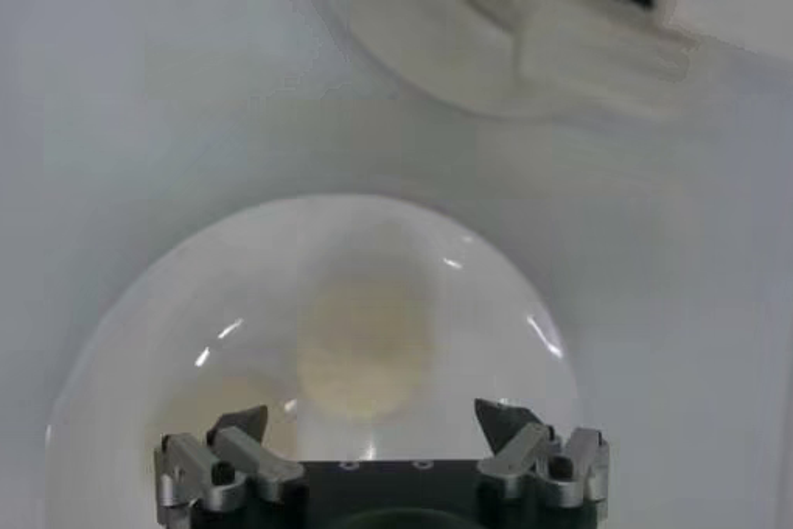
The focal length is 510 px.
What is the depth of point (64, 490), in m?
0.254
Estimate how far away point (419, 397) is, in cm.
31.6
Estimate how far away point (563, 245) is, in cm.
35.3
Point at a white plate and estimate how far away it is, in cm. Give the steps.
Position in the image: (193, 352)
Edges: (47, 447), (525, 279)
Apparent size = sqrt((525 - 47)^2 + (447 - 279)^2) = 507 px
True size ≈ 27.7 cm
Distance from the camera = focal length * true size / apparent size = 510 * 27.7 / 507 = 27.9 cm
